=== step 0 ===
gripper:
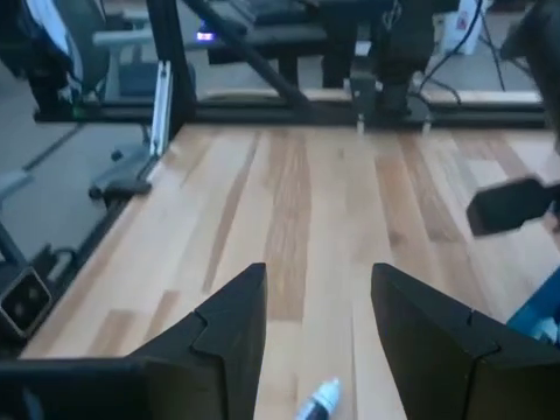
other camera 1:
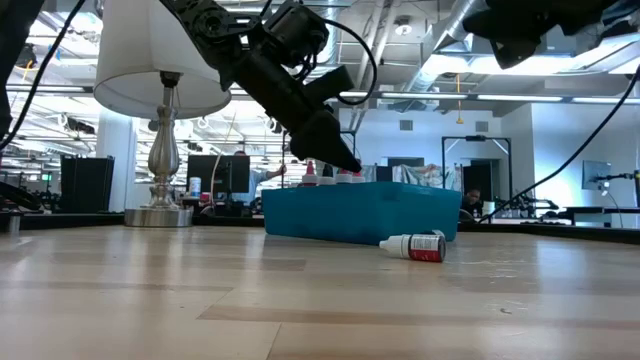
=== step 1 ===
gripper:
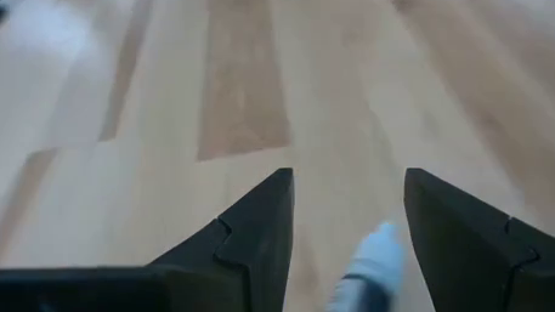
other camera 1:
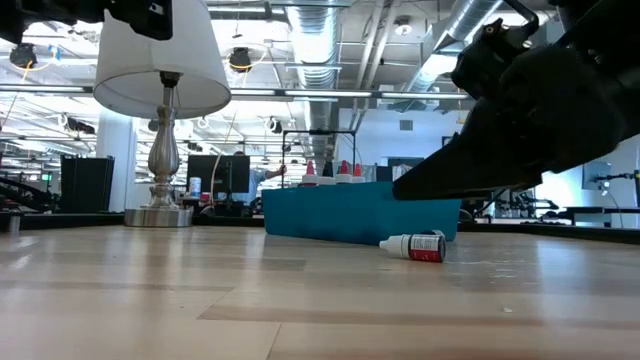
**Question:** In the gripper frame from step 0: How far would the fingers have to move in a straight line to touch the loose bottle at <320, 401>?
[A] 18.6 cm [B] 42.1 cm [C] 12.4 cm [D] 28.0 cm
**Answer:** [A]

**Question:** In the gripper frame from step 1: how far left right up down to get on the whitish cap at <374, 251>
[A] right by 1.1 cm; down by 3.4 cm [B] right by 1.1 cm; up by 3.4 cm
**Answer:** [A]

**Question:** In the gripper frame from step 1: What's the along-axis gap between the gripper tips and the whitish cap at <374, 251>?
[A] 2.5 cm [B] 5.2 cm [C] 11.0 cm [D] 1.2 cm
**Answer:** [D]

